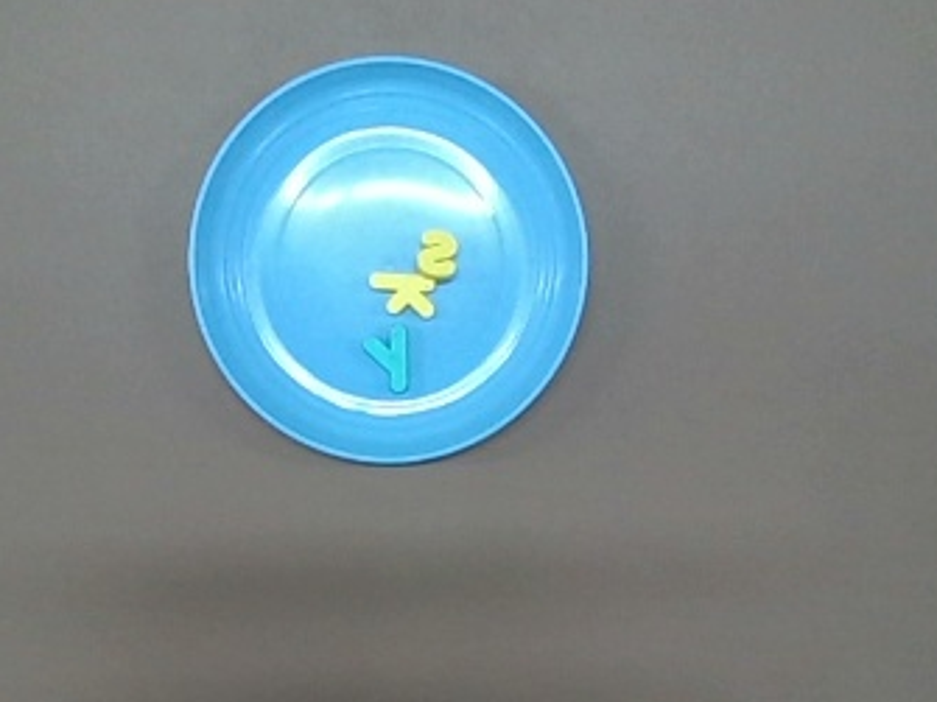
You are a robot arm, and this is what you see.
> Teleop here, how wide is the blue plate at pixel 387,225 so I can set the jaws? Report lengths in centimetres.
19.6 centimetres
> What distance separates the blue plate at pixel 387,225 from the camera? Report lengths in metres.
0.549 metres
